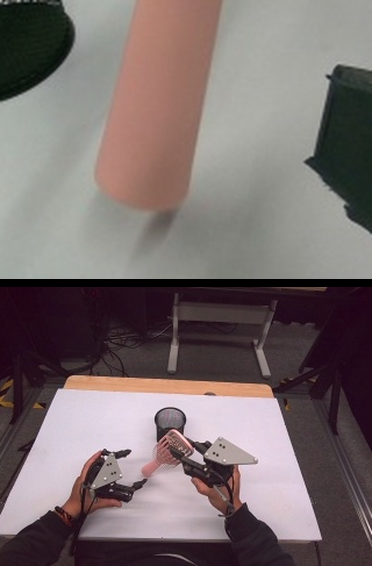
Of pixel 110,35 and pixel 321,69, the shallower in depth is pixel 321,69.
The camera is separated from pixel 265,252 by 15.9 centimeters.
Taking depth into account, pixel 280,104 and pixel 349,181 are 10.2 centimeters apart.
Measured from the camera, the farther of pixel 280,104 and pixel 349,181 is pixel 280,104.
The direct distance between pixel 74,271 and pixel 237,20 works out to 14.5 centimeters.
Between pixel 74,271 and pixel 237,20, the object deeper in the scene is pixel 237,20.
Going straight from pixel 265,252 to pixel 110,35 covers 14.1 centimeters.
